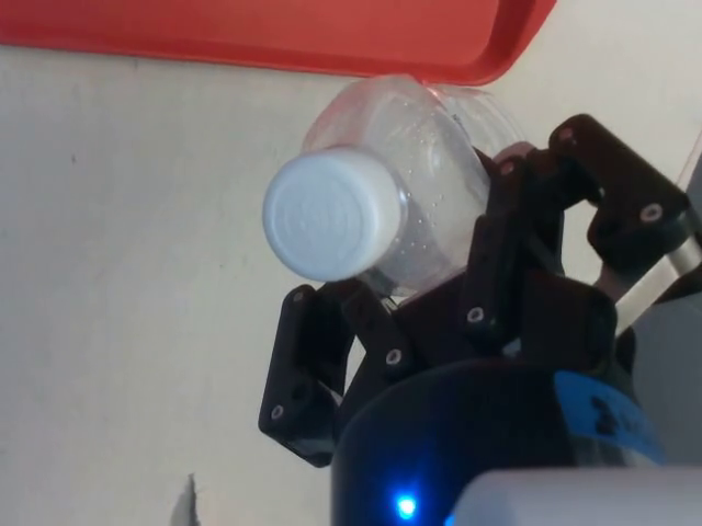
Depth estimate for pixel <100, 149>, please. around 41.7 cm
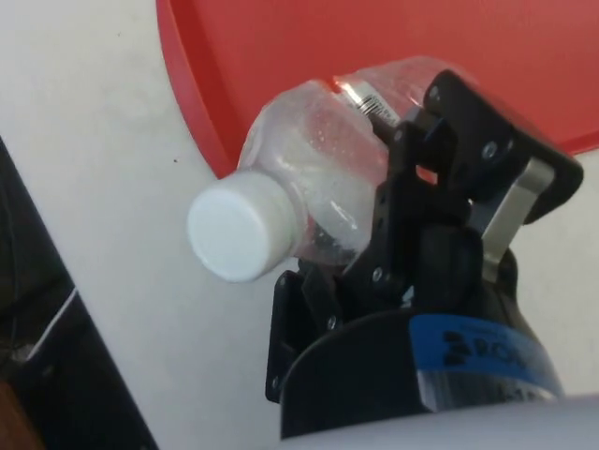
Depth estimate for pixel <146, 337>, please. around 60.0 cm
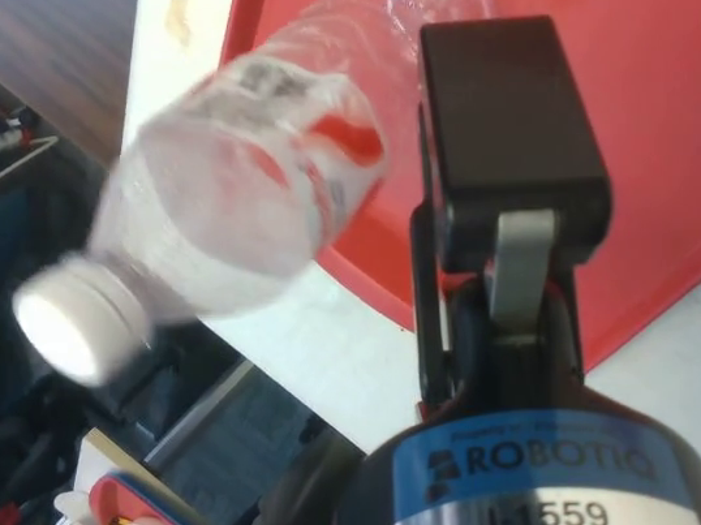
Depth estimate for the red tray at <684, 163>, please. around 33.4 cm
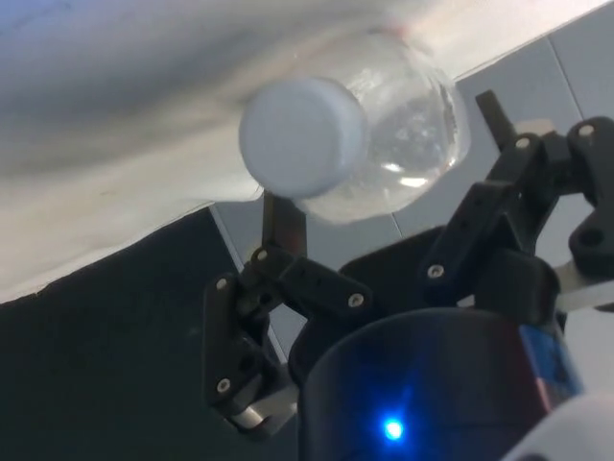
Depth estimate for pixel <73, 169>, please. around 21.7 cm
